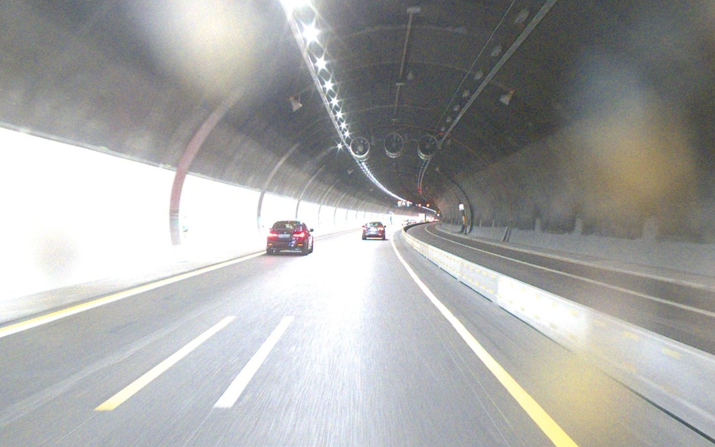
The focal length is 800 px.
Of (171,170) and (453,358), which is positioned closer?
(453,358)

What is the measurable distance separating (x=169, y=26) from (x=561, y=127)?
2044 cm

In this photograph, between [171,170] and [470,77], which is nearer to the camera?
[171,170]

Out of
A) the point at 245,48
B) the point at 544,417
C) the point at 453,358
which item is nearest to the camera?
the point at 544,417

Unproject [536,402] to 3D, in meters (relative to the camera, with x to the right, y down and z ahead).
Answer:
(1.52, 1.46, 6.78)

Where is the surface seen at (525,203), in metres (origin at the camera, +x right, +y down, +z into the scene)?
(10.94, -1.23, 51.80)

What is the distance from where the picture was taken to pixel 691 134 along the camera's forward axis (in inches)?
908

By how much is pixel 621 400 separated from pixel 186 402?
3.73 m

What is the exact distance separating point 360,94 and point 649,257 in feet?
63.7

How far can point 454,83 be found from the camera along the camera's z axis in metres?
38.3

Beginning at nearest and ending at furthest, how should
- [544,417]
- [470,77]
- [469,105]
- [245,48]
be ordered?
[544,417] → [245,48] → [470,77] → [469,105]

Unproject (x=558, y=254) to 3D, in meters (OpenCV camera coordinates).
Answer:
(9.42, 1.38, 37.11)

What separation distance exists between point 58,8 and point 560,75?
1947cm

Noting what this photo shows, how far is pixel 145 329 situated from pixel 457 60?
24367 millimetres

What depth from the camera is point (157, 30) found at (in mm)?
18129

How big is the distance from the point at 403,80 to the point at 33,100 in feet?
81.0

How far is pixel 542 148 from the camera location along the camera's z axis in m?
39.7

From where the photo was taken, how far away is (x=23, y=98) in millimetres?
14815

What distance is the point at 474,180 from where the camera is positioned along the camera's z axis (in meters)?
70.7

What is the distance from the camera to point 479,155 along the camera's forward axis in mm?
57062

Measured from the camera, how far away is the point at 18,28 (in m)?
13.2

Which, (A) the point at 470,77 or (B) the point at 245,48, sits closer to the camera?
(B) the point at 245,48

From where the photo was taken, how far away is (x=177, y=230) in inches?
1124
